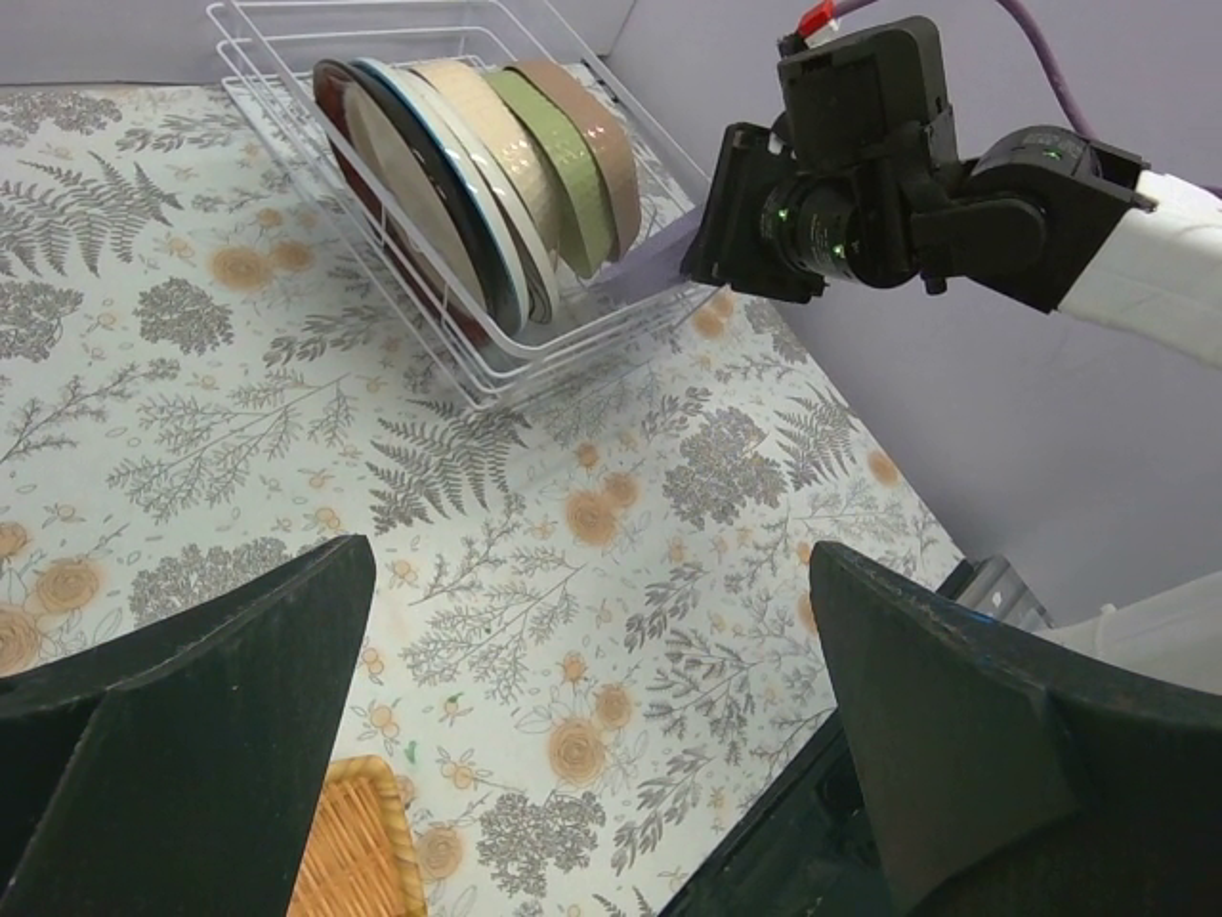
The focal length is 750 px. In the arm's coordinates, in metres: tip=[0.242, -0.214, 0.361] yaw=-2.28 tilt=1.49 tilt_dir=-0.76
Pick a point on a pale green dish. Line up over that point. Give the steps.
Pale green dish: at (587, 220)
Spot straight below the gripper: (296, 815)
Gap right in the image ≈ 0.085 m
Gap up in the image ≈ 0.355 m
Image right, in the arm's axes = (cos(yaw), sin(yaw)) = (cos(-2.28), sin(-2.28)) = (-0.651, -0.759)
Image up, in the arm's axes = (-sin(yaw), cos(yaw)) = (0.759, -0.651)
Move = gap right × image right + gap up × image up = 0.085 × (-0.651, -0.759) + 0.355 × (0.759, -0.651) = (0.214, -0.296) m
Goal = tip + move = (0.242, -0.214) + (0.214, -0.296) = (0.456, -0.510) m
Distance to move = √(0.214² + (-0.296)²) = 0.365 m
Lined up before the move (within 0.02 m)? 0.365 ≥ 0.02, so no
